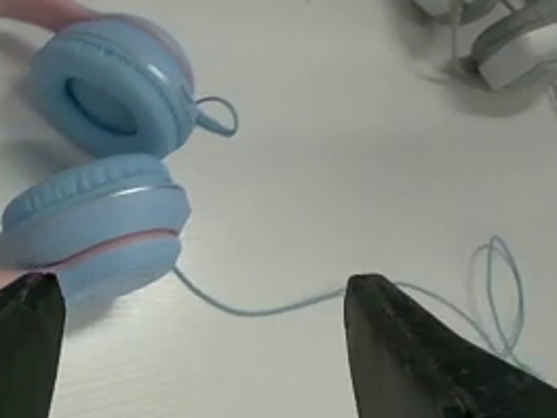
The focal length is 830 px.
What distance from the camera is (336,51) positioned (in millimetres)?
605

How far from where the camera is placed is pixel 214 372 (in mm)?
457

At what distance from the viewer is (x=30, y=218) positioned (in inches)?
14.40

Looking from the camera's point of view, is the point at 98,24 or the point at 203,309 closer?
the point at 98,24

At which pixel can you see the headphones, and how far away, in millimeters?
[89, 134], 438 millimeters

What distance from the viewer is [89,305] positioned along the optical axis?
0.428 metres

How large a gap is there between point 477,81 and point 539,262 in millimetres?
156

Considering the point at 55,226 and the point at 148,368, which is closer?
the point at 55,226

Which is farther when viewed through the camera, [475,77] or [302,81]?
[475,77]

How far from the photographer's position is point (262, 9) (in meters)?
0.575

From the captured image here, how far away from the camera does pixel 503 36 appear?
63.2cm

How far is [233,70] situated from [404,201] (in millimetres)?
155

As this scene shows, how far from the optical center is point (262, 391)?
471mm

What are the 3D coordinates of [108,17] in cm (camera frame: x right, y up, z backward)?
(-8.8, 9.9, -42.1)

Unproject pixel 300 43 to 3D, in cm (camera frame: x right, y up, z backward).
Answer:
(1.5, 11.7, -58.5)

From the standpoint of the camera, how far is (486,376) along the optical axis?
9.5 centimetres

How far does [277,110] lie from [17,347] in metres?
0.441

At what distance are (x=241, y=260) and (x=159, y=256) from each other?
113 millimetres
